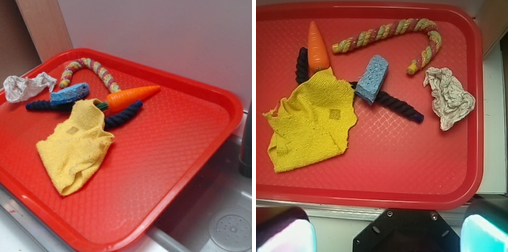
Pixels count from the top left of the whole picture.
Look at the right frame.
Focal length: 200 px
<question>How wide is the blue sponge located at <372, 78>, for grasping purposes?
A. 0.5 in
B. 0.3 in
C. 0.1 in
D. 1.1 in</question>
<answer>D</answer>
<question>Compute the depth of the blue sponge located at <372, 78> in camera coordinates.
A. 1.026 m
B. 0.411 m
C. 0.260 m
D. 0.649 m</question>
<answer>C</answer>
